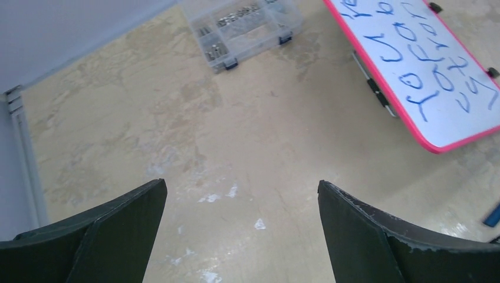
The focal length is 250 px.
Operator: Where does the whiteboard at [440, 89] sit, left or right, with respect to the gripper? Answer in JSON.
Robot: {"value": "right"}
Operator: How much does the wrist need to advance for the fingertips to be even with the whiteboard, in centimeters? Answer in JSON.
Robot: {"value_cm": 17.0}
